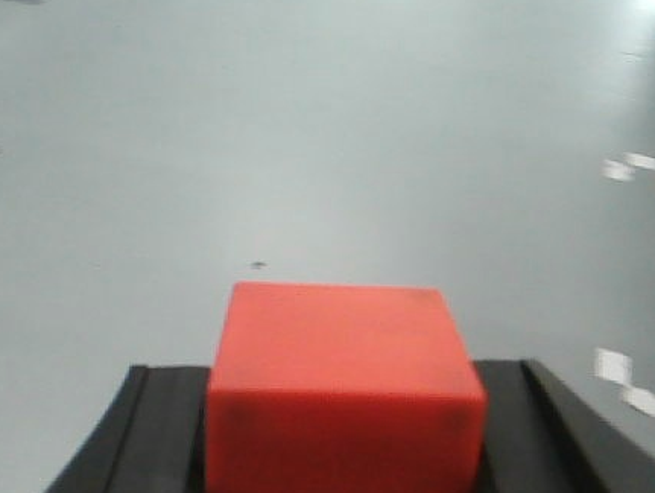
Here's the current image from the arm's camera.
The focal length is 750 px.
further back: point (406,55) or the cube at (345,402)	point (406,55)
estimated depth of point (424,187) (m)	1.687
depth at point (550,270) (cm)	151.7
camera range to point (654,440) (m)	1.261
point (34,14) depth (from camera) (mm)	2233
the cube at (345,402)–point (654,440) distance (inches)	51.7
